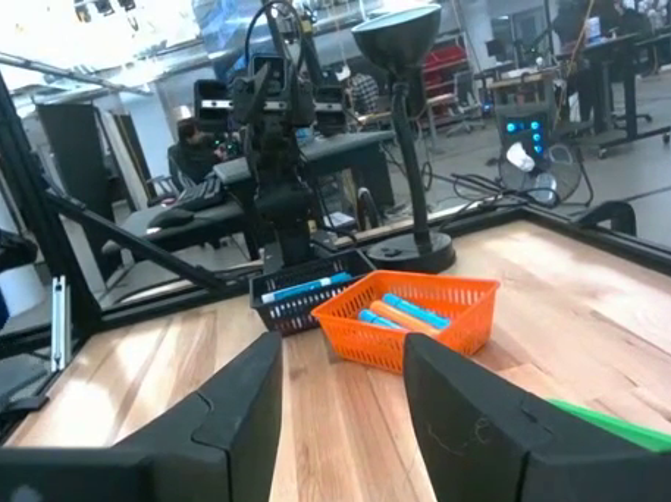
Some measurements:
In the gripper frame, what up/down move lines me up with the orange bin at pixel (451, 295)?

13.9 centimetres down

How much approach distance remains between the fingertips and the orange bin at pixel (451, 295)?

34.1 centimetres

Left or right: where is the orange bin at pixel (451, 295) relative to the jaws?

right

